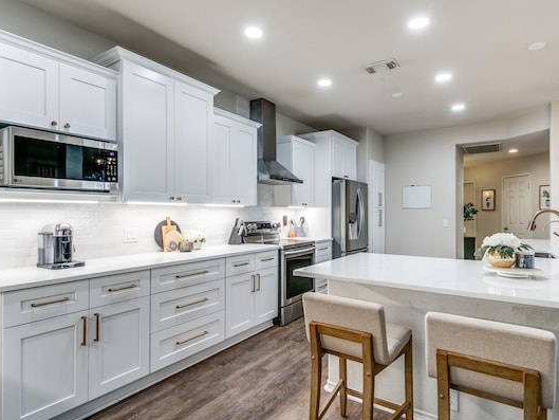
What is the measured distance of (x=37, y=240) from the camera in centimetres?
246

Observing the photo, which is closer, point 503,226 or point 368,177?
point 368,177

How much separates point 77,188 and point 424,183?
5.49 meters

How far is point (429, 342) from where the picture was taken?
1479 millimetres

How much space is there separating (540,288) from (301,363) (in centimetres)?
196

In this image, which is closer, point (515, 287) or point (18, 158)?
point (515, 287)

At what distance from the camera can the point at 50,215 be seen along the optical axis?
99.8 inches

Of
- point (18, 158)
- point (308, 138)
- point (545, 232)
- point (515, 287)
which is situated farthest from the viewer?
point (545, 232)

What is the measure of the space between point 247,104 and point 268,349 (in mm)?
3002

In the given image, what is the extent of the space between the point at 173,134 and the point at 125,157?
0.52m

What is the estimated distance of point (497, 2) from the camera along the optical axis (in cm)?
233

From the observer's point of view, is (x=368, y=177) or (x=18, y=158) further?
(x=368, y=177)

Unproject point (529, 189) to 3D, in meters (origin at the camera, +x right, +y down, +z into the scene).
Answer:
(5.54, -0.45, 7.24)

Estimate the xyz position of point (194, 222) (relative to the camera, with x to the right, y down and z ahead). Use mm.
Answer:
(-915, 136, 3684)

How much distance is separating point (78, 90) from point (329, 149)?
3.41 meters

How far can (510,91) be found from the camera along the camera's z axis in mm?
4056

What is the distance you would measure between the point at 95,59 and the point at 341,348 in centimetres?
285

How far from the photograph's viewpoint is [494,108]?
474cm

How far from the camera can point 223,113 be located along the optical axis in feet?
11.9

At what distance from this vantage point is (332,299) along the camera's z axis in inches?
67.4

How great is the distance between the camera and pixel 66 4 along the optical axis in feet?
8.08

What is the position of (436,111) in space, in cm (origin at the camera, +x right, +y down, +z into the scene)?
(235, -147, 492)

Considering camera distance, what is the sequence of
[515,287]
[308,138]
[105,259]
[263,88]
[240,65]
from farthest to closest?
[308,138], [263,88], [240,65], [105,259], [515,287]
